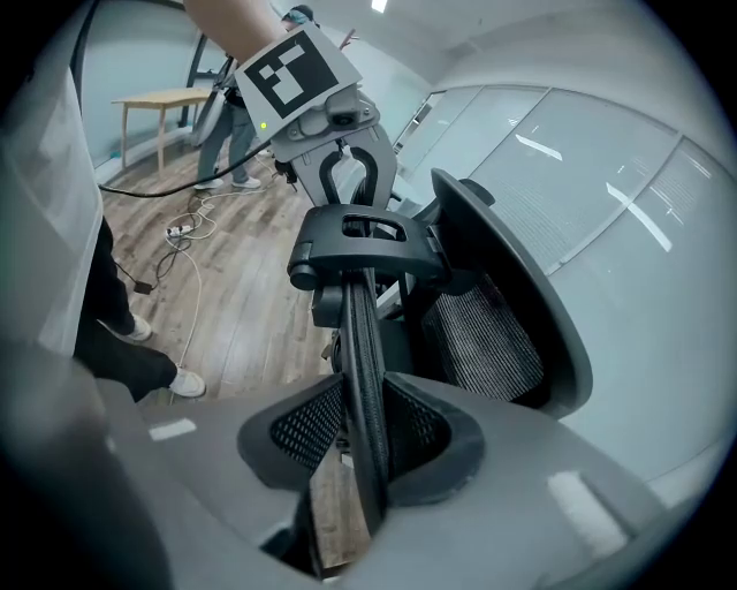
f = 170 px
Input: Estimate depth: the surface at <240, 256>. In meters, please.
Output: Looks like 1.118 m.
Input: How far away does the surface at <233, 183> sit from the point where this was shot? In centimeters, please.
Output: Roughly 140.7 cm.
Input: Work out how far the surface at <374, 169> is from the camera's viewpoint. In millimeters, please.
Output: Its depth is about 157 mm.
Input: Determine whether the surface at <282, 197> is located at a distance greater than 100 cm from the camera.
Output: Yes.
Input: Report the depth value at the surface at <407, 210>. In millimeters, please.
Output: About 1555 mm.
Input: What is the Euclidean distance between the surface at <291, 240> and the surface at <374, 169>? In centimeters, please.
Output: Just about 154.3 cm.
